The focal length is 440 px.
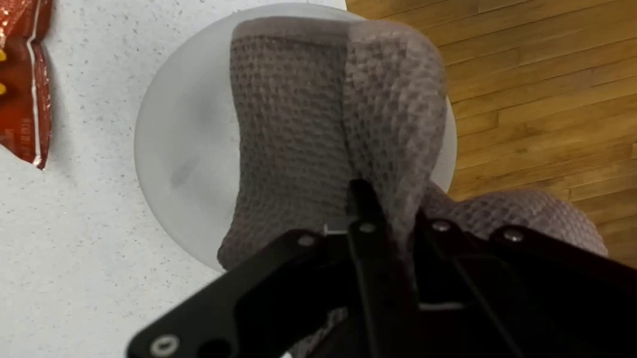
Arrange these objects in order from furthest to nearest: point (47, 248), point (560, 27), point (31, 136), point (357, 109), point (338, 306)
1. point (560, 27)
2. point (47, 248)
3. point (31, 136)
4. point (357, 109)
5. point (338, 306)

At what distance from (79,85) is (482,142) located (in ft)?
4.107

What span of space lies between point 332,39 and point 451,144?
0.454 ft

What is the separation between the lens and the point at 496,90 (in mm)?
1281

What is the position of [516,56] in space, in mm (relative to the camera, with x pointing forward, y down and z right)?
(1232, -343, 552)

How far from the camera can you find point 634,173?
145.5 cm

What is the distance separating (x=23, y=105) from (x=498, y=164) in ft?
4.481

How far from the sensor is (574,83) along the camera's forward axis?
50.57 inches

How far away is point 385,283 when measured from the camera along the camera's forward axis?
0.314 feet

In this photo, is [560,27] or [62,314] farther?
[560,27]

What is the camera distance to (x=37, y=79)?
0.960 ft

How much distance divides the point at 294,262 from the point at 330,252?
1.4cm

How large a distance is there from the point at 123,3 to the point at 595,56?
133.7cm

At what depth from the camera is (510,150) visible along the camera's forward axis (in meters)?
1.387

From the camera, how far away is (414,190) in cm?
14.3

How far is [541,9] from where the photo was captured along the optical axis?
1170mm

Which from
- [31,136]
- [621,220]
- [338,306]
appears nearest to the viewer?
[338,306]

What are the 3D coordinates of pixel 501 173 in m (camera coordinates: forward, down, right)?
(1.432, -0.017, 0.589)

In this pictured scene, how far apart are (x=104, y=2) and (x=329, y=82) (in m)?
0.221

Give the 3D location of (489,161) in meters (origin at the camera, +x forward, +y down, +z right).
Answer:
(1.405, -0.055, 0.540)

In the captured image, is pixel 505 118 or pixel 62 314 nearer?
pixel 62 314

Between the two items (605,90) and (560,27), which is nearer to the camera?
(560,27)

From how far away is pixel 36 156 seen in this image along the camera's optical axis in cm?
30.8
